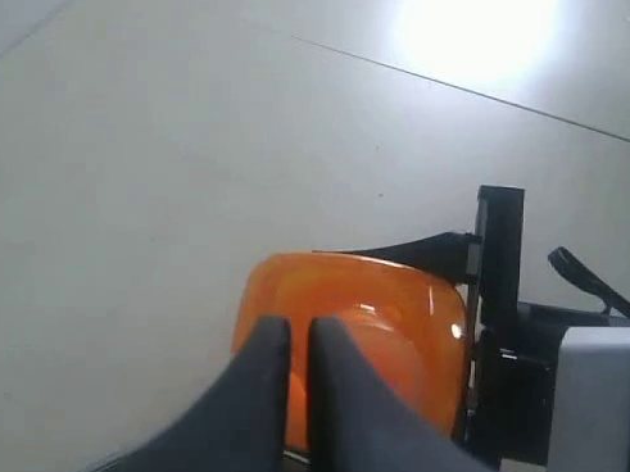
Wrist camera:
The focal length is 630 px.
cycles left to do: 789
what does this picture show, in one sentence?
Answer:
a close view past dark gripper fingers of a glossy orange object on a pale surface, with black and whitish parts beside it on the right.
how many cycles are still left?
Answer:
789 cycles
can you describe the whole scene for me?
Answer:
a shiny orange object, maybe a shallow container, sits on a plain pale surface with a thin dark line running across it near the top. dark blurry gripper fingers reach up from the bottom edge in front of it. on the right there are some black parts and a light grey or white block, and a bright patch of light shows at the top.
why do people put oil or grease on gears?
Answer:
it cuts down friction and wear so the gears run smoothly and last longer.
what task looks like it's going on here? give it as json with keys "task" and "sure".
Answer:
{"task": "possibly reaching toward or handling the orange object", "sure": false}
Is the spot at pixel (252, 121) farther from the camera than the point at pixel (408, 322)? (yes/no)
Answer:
yes
